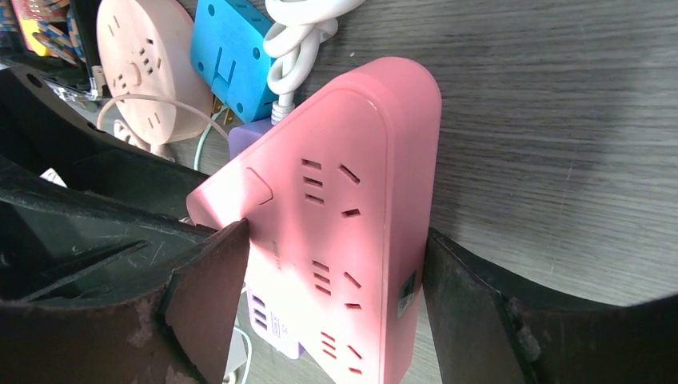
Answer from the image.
[INFO] camera depth of pixel [407, 79]: 92 mm
[INFO] camera depth of pixel [576, 189]: 127 mm
[INFO] camera depth of pixel [144, 354]: 70 mm
[INFO] camera depth of pixel [579, 66]: 114 mm
[INFO] camera depth of pixel [177, 266]: 94 mm
[INFO] camera depth of pixel [281, 363]: 316 mm
